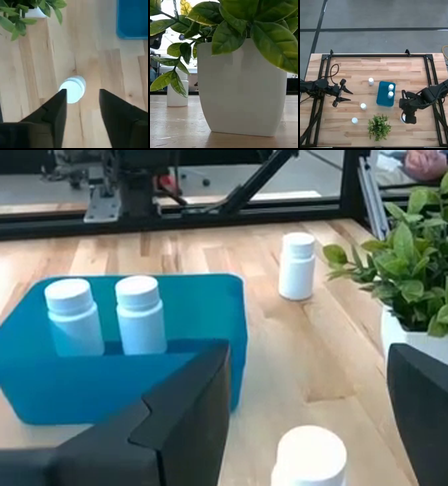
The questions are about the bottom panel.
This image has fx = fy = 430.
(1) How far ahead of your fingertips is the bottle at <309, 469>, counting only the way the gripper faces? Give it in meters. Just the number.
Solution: 0.073
